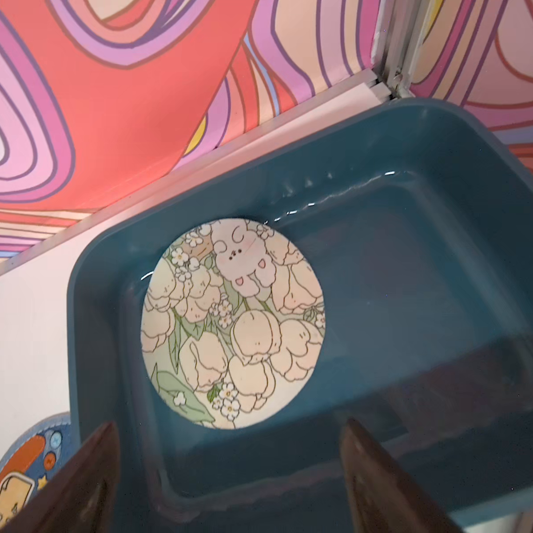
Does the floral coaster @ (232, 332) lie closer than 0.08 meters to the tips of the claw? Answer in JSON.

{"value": false}

